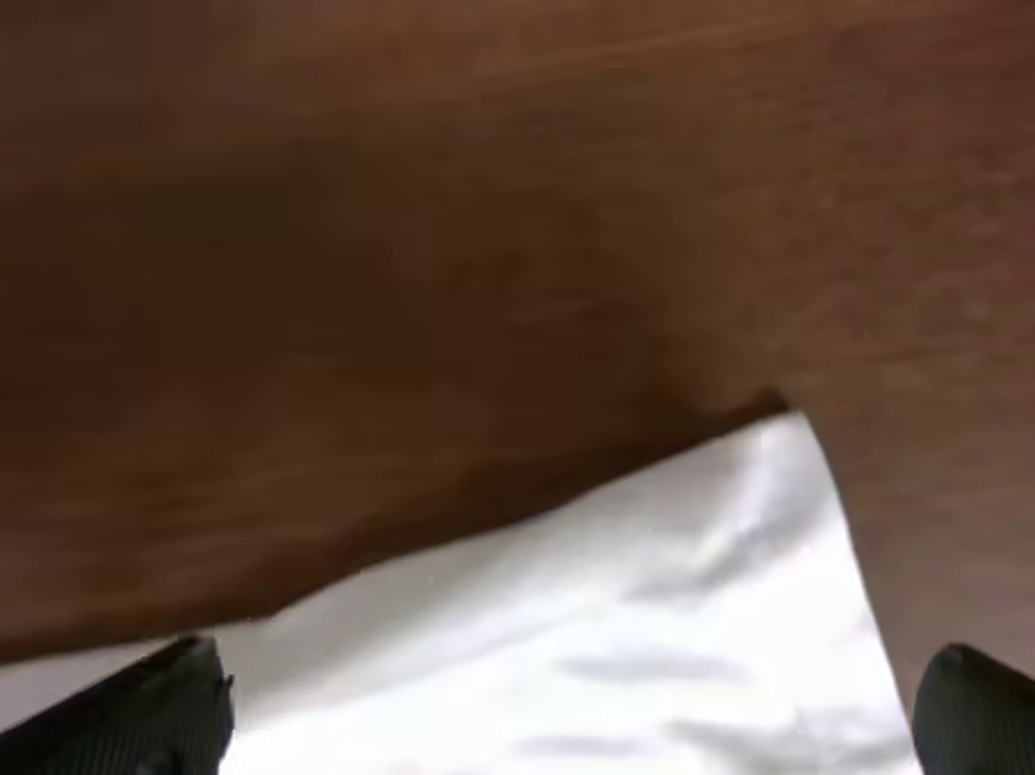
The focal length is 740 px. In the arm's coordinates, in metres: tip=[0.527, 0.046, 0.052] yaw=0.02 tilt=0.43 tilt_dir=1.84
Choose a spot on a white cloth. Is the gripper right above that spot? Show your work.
White cloth: pixel (612, 664)
Going straight down, the gripper lands at: (602, 580)
Offset right in the picture ~ 0.002 m
Offset up in the picture ~ -0.018 m
Picture right, in the arm's axes = (cos(yaw), sin(yaw)) = (cos(0.02), sin(0.02)) = (1.000, 0.020)
Picture up, in the arm's axes = (-sin(yaw), cos(yaw)) = (-0.020, 1.000)
Move = offset right * picture right + offset up * picture up = 0.002 * (1.000, 0.020) + (-0.018) * (-0.020, 1.000) = (0.002, -0.018) m
New position = tip + move = (0.527, 0.046) + (0.002, -0.018) = (0.529, 0.028) m
Length of the move = sqrt(0.002**2 + (-0.018)**2) = 0.018 m
Lined up (within 0.02 m)? 0.018 < 0.02, so yes
